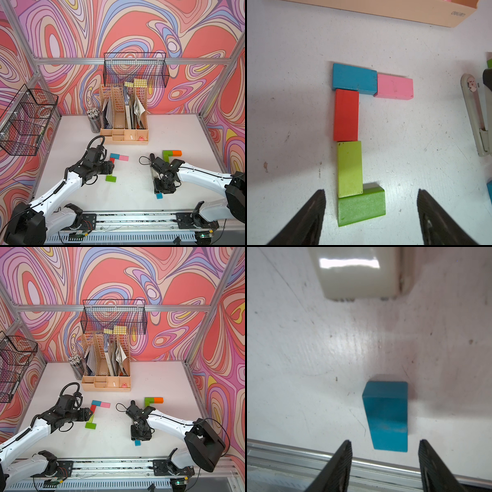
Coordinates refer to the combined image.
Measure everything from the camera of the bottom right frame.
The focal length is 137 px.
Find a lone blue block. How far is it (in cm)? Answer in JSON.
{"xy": [386, 414], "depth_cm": 9.4}
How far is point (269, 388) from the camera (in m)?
0.122
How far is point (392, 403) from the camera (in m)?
0.089
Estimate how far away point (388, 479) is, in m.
0.182
